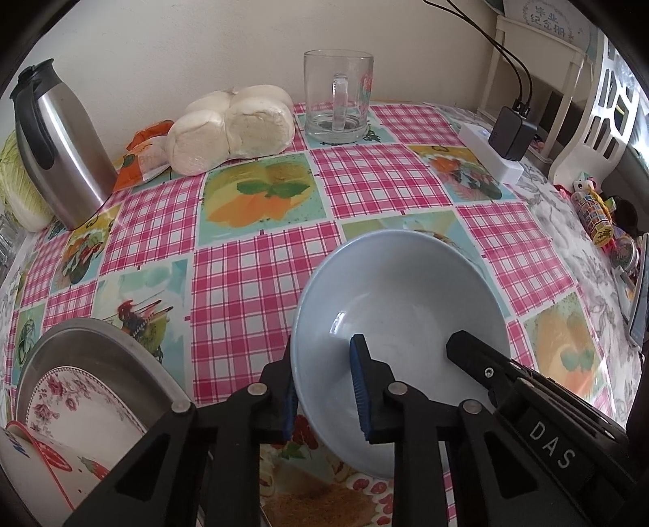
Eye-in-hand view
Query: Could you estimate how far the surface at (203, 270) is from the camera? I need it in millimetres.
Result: 182 millimeters
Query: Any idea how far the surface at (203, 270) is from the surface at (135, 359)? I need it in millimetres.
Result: 105 millimeters
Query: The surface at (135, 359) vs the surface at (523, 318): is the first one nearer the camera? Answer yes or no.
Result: Yes
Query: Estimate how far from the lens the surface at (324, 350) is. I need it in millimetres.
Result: 118 millimeters
